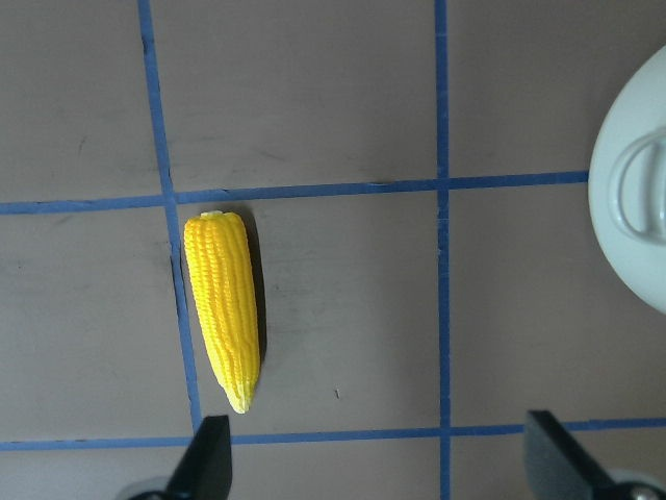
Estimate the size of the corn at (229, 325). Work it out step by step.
Real size ≈ 18.3 cm
Edges: (210, 213), (244, 413)
Size in pixels = √((244 − 210)² + (413 − 213)²) = 203 px
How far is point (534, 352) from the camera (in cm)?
44.6
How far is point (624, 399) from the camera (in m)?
0.45
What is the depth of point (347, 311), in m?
0.44
